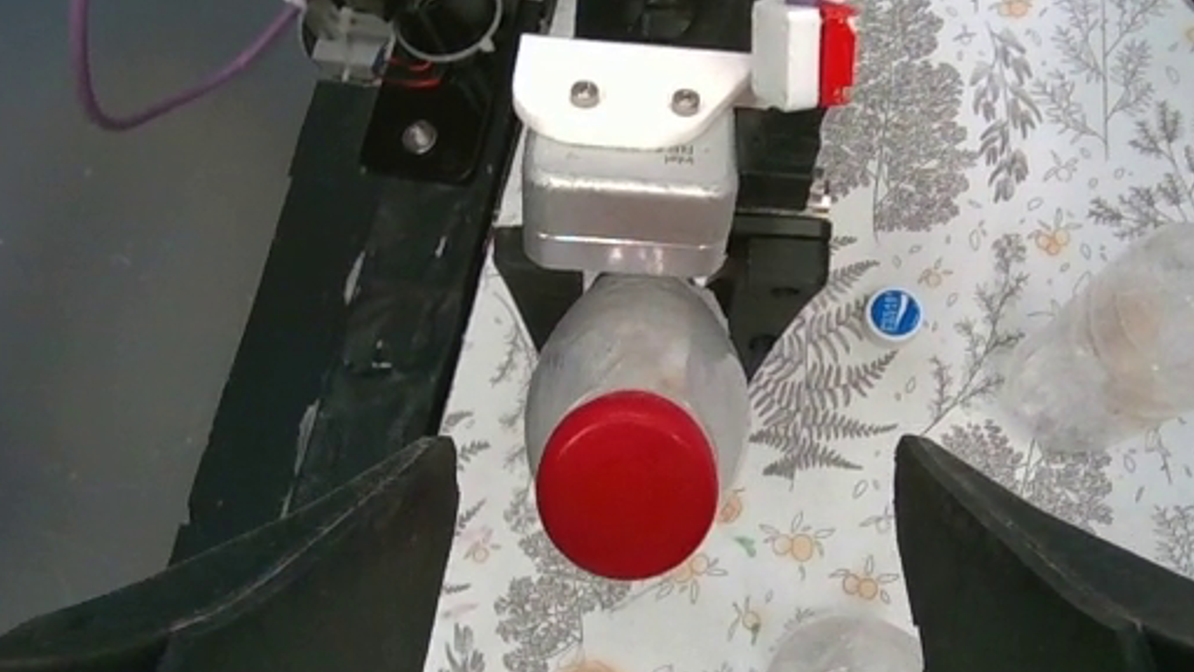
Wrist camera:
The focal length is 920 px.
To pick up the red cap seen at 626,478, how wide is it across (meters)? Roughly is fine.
Probably around 0.03 meters.

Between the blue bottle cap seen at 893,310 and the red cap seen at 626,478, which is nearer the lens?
The red cap is nearer the lens.

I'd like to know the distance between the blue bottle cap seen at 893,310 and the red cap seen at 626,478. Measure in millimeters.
Best guess: 335 millimeters.

